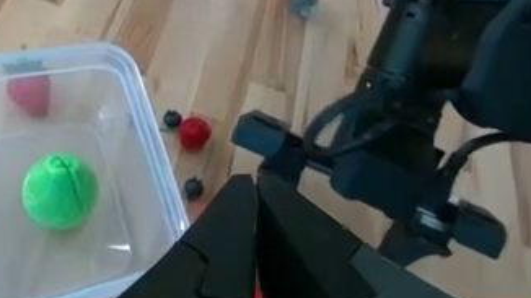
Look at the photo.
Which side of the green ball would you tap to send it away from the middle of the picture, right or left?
Right
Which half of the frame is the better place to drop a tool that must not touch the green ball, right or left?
Right
